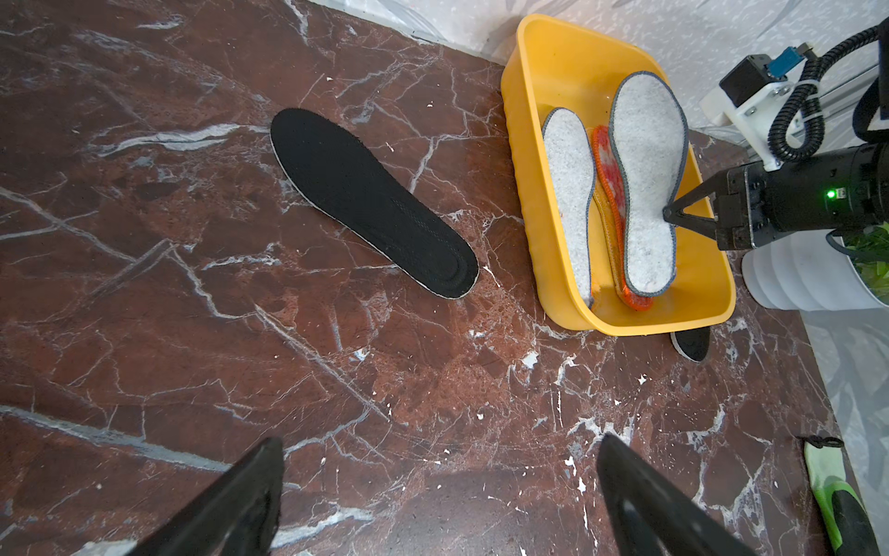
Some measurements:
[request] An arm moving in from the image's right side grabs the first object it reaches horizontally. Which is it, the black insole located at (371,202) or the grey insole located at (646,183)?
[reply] The grey insole.
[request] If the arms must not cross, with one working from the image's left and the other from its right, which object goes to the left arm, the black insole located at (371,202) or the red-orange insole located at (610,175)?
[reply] The black insole.
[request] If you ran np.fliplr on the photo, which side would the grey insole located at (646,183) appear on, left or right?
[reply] Left.
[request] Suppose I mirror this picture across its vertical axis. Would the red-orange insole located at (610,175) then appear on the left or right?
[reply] Left.
